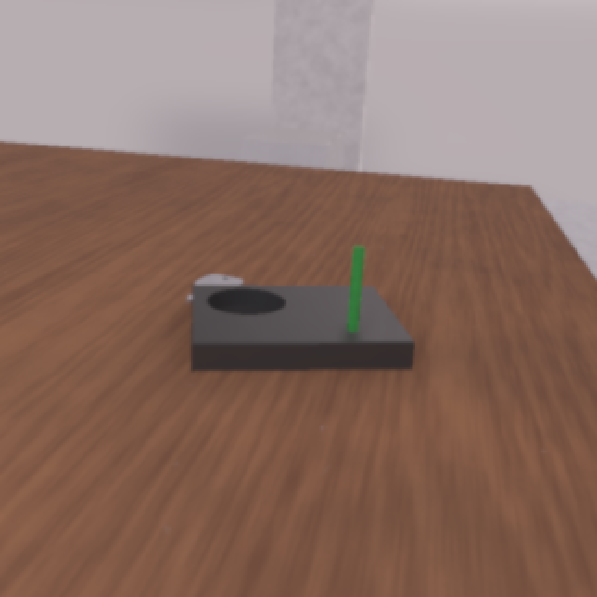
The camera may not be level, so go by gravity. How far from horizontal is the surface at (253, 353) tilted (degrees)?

89

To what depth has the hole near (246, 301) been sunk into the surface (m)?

0.008

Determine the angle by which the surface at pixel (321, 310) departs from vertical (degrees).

90

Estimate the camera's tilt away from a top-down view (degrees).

71

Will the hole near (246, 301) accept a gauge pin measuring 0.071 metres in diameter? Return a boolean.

false

